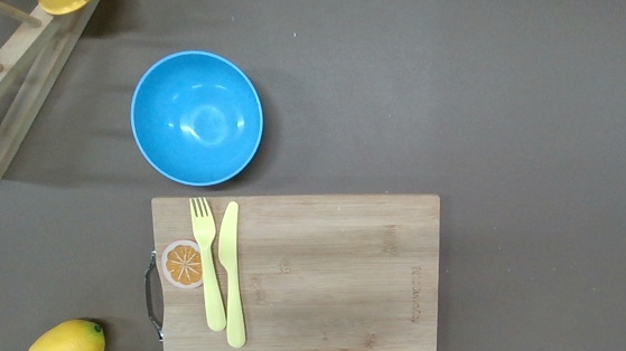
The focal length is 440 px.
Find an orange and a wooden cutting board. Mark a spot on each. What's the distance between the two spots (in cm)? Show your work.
Orange: pixel (180, 257), depth ≈ 49.6 cm
Wooden cutting board: pixel (339, 268), depth ≈ 50.5 cm
Difference across the image ≈ 18.3 cm
Depth difference = 50.5 - 49.6 = 0.9 cm
Straight-line distance = √(difference across the image² + depth difference²) = √(18.3² + 0.9²) = 18.3 cm
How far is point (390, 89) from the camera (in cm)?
48.7
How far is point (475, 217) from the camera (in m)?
0.51
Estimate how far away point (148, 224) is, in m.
0.50
